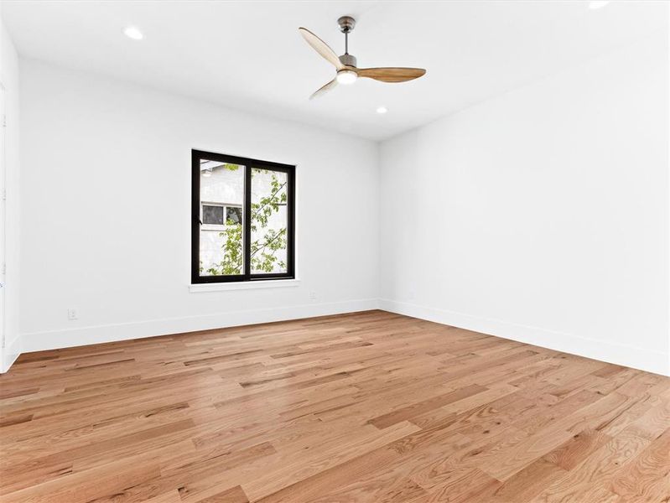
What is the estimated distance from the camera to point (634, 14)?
8.73 ft

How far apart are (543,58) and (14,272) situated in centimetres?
512

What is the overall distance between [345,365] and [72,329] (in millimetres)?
2749

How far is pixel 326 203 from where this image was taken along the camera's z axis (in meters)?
5.33

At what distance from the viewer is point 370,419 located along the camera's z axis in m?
2.06

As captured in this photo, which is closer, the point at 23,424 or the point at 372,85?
the point at 23,424

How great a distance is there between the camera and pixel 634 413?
2162 millimetres

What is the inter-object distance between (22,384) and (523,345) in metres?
4.31

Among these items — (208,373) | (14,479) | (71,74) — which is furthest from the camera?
(71,74)

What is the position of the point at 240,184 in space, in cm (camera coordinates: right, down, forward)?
(-126, -90, 479)

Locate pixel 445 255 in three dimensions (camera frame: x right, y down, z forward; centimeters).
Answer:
(146, 5, 476)

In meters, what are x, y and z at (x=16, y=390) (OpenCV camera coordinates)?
(-2.18, 0.95, 2.46)

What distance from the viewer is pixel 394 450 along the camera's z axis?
1752 mm

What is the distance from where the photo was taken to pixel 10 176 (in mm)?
3045

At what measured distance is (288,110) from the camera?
457 cm

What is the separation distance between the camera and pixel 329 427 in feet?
6.49

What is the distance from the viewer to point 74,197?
360 centimetres

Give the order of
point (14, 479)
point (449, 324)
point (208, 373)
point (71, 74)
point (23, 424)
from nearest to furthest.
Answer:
point (14, 479), point (23, 424), point (208, 373), point (71, 74), point (449, 324)

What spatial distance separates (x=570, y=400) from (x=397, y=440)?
132 centimetres

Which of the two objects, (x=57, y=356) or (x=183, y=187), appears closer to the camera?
(x=57, y=356)

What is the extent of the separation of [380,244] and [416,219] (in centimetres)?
87

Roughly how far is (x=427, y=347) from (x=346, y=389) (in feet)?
4.51

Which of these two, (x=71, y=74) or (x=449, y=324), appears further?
(x=449, y=324)
